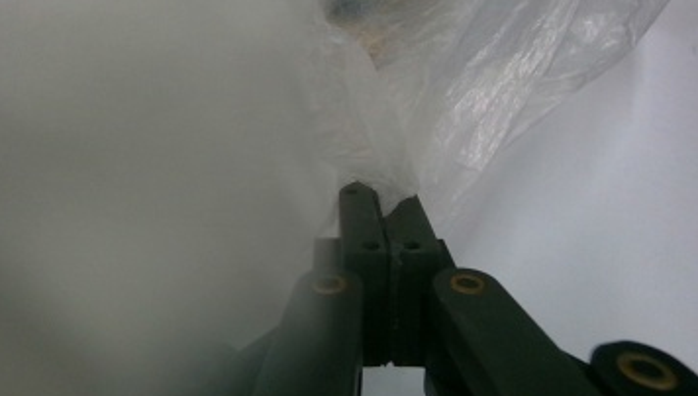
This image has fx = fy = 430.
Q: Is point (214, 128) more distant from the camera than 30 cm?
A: no
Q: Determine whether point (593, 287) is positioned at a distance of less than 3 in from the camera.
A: no
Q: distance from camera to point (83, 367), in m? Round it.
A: Looks like 0.12 m.
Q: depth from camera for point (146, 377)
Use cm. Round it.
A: I'd say 12 cm.
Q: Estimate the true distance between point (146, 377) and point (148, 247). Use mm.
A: Close to 40 mm.
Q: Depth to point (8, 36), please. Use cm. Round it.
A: The camera is 18 cm from point (8, 36).
